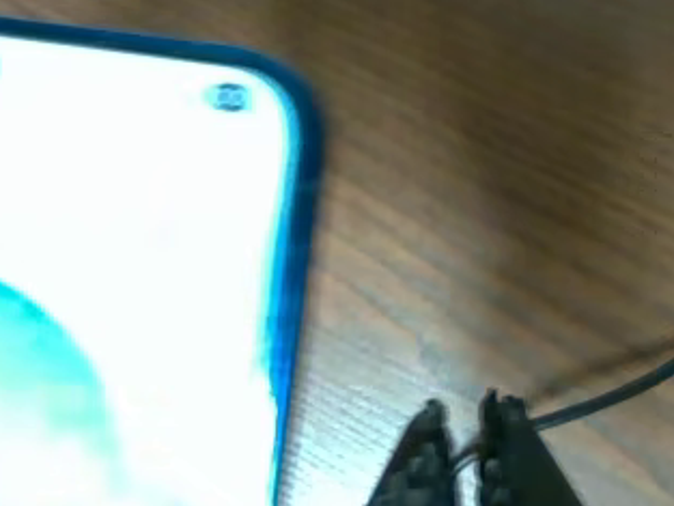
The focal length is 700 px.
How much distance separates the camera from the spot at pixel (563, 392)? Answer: 24.5 cm
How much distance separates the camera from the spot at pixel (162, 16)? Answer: 31.9 cm
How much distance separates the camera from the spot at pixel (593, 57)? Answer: 24.8 cm
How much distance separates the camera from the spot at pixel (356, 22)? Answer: 28.3 cm
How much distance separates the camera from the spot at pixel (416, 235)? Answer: 26.9 cm
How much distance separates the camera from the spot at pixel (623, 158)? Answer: 24.2 cm
